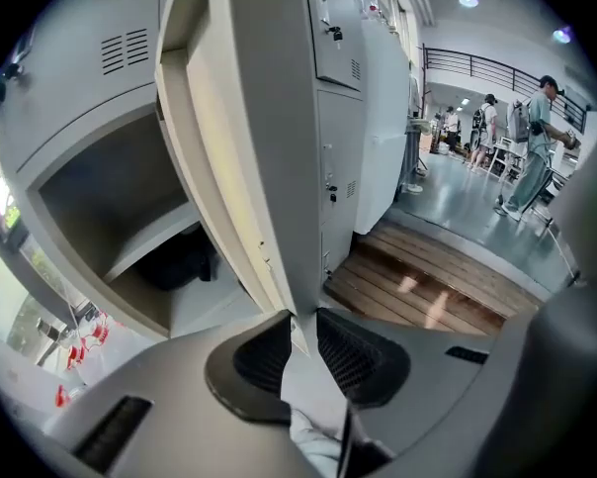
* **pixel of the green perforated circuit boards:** No green perforated circuit boards in view
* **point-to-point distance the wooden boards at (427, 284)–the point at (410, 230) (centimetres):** 38.8
